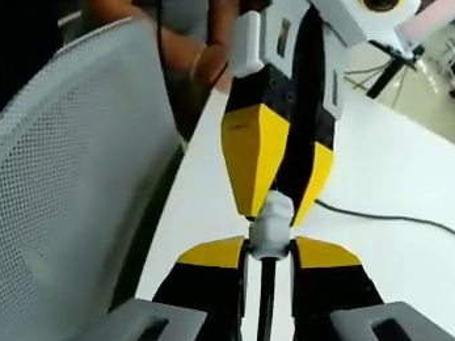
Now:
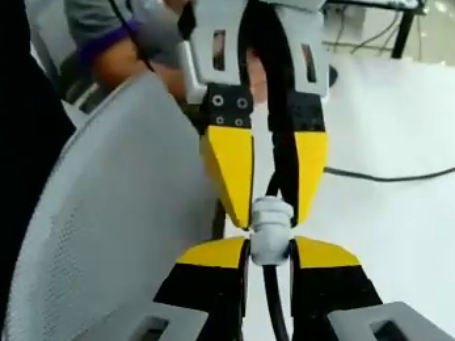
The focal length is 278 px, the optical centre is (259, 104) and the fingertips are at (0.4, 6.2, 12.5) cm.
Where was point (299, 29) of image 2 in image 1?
[334, 55]
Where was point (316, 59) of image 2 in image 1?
[339, 86]
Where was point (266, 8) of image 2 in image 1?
[318, 22]
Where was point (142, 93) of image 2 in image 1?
[129, 39]
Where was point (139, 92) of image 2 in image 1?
[127, 37]
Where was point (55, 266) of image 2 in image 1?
out of view
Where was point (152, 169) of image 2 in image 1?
[115, 119]
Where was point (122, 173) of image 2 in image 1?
[85, 113]
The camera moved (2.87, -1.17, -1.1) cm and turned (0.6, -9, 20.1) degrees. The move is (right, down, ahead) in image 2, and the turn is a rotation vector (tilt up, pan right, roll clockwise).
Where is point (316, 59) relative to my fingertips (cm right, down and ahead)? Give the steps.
Match in image 1: (339, 86)
Lens distortion: small
Corrected for the turn = (339, 86) rotated by (-0.6, 9, -20.1) degrees = (376, 52)
Shift in x = 376 - 316 = 60 px
Pixels from centre = 376 - 259 = 117 px
Depth = (focal length · move right - pixels from centre · move ahead) / shift = (278 · 2.87 - 117 · (-1.1)) / 60 = (797.86 - (-128.7)) / 60 = 926.56 / 60 = 15.4 cm
Right of the camera = (x - centre x) · depth / focal length = (316 - 259) · 15.4 / 278 = 3.2 cm
Down from the camera = (y - centre y) · depth / focal length = (59 - 104) · 15.4 / 278 = -2.5 cm
From the fingertips = (right, down, depth) - fingertips = (3.2, -2.5, 15.4) - (0.4, 6.2, 12.5) = (2.8, -8.7, 2.9) cm
Is that point where the fingertips would close? no
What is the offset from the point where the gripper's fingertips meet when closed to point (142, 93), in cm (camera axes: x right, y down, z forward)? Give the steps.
Match in image 1: (129, 39)
Lens distortion: too large to triangulate
Estimated depth ≈ 27.9 cm
Right of the camera ≈ -12.6 cm
Down from the camera ≈ -1.1 cm
From the fingertips = (right, down, depth) - fingertips = (-12.6, -1.1, 27.9) - (0.4, 6.2, 12.5) = (-13.0, -7.3, 15.4) cm
Is that point where the fingertips would close? no
